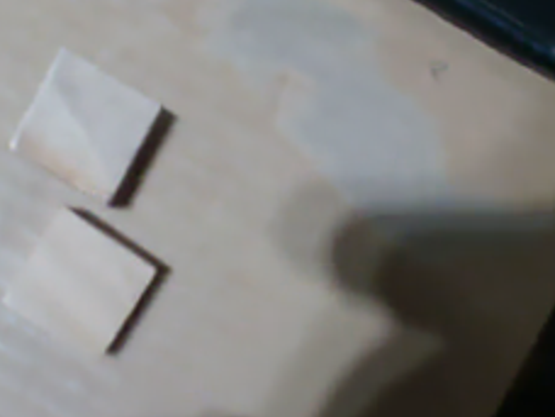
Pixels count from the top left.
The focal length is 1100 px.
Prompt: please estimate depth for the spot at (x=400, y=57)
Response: 322 millimeters from the camera.

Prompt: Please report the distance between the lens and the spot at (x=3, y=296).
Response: It's 305 millimeters away.

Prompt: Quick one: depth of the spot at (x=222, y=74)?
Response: 316 millimeters from the camera.

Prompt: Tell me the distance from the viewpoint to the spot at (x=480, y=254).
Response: It's roughly 324 millimeters from the lens.

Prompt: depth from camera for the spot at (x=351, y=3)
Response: Close to 321 millimeters.

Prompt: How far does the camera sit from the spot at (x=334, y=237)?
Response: 318 millimeters or so.

